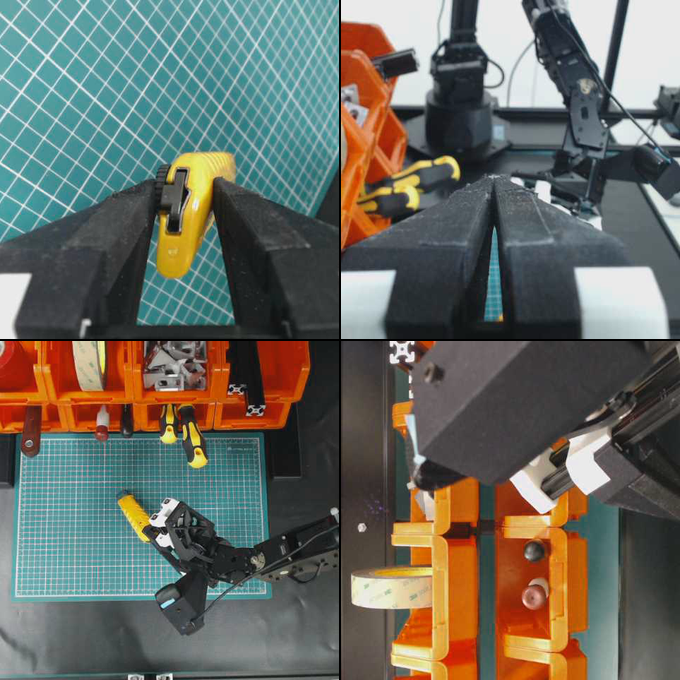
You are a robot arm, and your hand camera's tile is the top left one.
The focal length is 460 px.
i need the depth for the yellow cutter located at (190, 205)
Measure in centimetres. 13.5 cm.
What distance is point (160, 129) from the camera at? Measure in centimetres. 24.6 cm.
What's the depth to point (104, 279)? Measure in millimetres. 77 mm.
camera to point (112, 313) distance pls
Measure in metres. 0.077 m.
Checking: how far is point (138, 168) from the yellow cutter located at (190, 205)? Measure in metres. 0.108 m.
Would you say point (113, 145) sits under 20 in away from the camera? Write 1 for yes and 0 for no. 1
